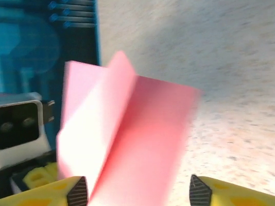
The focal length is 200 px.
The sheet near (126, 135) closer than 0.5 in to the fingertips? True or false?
false
